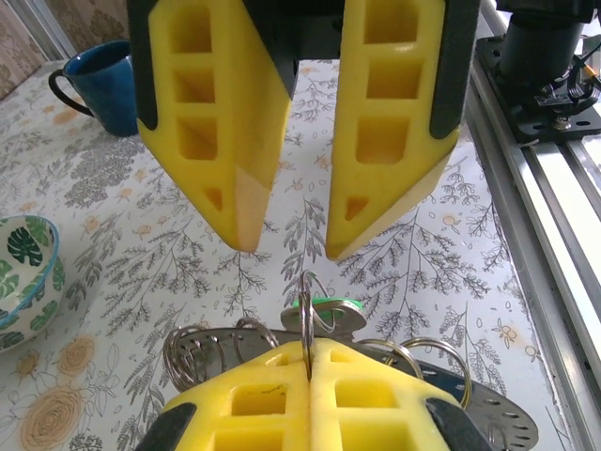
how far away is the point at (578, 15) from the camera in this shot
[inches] The depth is 11.8 inches.
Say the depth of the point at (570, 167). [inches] It's 11.9 inches away.
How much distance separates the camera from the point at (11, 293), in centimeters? Roughly 30.4 centimeters.
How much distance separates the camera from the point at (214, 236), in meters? It's roughly 0.321 meters from the lens.
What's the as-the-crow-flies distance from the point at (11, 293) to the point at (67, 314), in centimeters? I'd say 5.7 centimeters.
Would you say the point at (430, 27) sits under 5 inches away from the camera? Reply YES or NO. YES
